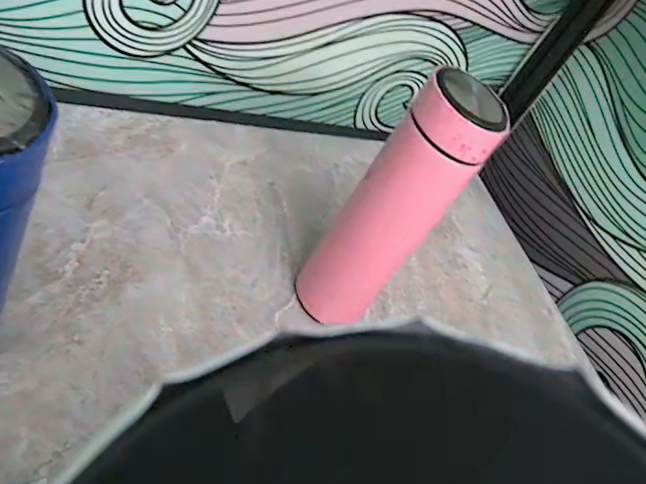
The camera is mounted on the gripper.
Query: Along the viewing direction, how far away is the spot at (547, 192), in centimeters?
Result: roughly 83.4cm
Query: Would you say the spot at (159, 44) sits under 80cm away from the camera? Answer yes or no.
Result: yes
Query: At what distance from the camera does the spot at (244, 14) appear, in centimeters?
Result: roughly 64.4cm
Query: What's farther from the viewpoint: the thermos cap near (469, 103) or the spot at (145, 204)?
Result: the spot at (145, 204)
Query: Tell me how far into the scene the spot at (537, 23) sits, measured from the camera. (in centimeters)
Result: roughly 79.9cm
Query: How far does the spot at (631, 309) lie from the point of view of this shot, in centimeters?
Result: roughly 75.3cm
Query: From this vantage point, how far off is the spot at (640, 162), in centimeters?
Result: roughly 73.8cm
